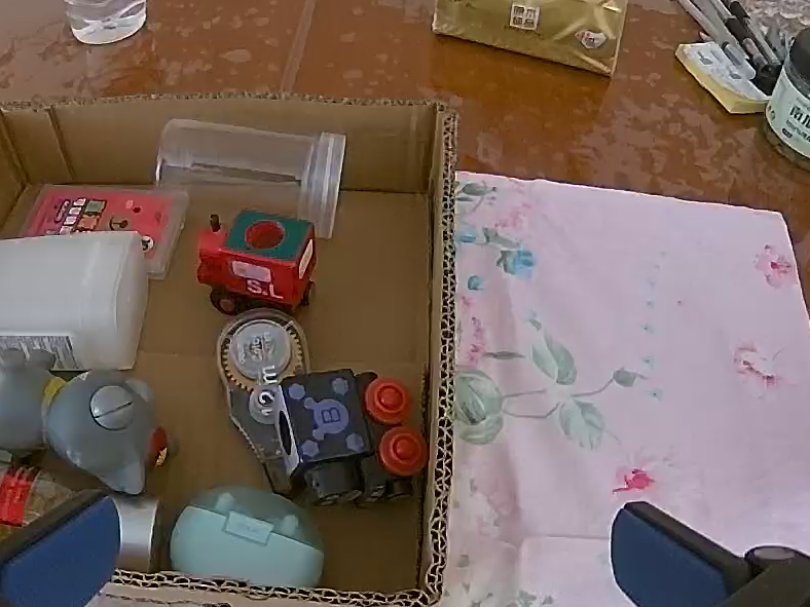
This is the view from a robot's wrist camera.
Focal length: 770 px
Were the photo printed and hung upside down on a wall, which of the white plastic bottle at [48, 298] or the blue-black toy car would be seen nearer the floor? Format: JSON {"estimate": "the white plastic bottle"}
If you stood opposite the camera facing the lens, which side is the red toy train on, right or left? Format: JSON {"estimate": "right"}
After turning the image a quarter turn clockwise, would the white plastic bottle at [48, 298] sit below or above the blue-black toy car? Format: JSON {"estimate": "above"}
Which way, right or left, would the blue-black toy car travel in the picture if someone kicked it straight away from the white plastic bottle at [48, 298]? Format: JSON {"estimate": "right"}
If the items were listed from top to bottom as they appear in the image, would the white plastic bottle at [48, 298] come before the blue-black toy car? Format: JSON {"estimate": "yes"}
